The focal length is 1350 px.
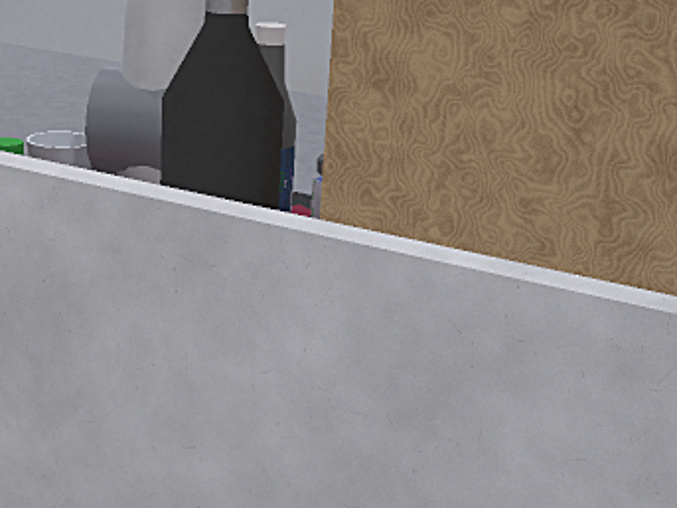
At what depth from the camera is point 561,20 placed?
29.79 inches

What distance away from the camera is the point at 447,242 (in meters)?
0.823

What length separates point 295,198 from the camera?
5.216 feet

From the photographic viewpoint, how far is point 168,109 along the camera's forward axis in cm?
95.3

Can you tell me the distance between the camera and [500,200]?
2.625 feet

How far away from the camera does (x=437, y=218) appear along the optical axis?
82.3 cm
